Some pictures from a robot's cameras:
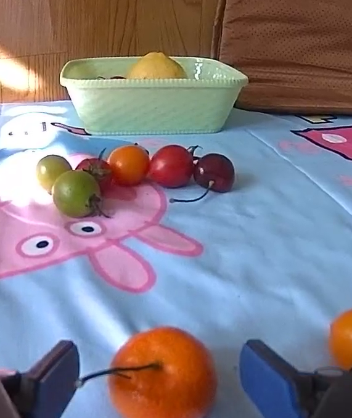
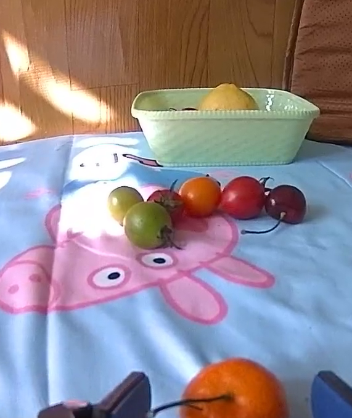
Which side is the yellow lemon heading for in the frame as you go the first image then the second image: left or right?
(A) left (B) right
(B)
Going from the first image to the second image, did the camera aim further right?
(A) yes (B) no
(B)
